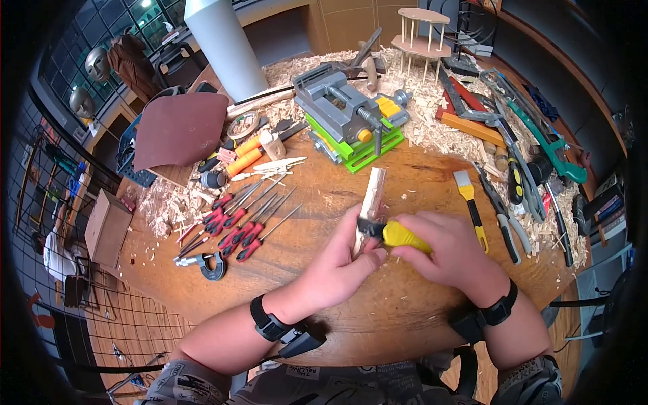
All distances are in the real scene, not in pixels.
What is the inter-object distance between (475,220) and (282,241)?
33.0 cm

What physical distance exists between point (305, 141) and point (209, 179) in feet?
0.705

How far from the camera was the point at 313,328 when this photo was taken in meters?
0.242

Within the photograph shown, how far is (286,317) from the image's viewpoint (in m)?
0.213

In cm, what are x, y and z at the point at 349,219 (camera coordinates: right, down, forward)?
(3.0, 2.7, 23.6)

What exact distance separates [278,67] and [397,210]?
559mm

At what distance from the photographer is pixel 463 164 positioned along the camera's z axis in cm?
32.8

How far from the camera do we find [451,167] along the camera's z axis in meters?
0.333

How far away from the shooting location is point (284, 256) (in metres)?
0.320

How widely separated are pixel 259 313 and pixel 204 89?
56.8 cm

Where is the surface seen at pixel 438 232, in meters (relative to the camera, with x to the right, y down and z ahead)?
(0.126, 0.040, 0.201)

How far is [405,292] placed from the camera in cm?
26.5

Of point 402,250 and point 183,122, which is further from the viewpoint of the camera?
point 183,122

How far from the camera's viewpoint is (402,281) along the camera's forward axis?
273mm

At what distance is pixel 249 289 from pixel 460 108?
1.762 ft

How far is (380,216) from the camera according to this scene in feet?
1.047

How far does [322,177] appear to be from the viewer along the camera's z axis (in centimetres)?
37.1

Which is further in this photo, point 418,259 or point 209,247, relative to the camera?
point 209,247

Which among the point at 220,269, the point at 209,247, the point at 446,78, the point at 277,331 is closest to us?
the point at 277,331

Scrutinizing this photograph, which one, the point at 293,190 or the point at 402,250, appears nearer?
the point at 402,250

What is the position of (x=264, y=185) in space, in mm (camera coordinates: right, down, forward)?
(-112, -20, 385)

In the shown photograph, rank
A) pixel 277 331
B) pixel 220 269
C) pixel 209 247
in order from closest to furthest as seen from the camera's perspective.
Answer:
pixel 277 331
pixel 220 269
pixel 209 247

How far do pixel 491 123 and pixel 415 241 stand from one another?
0.296 m
